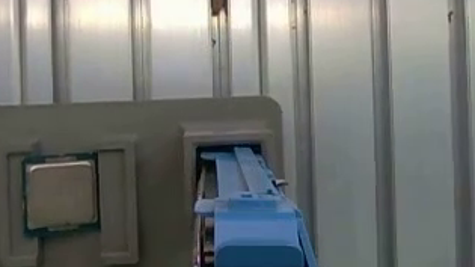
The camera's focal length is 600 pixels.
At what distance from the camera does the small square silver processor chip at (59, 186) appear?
280 millimeters
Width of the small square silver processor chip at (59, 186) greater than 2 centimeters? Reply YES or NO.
YES
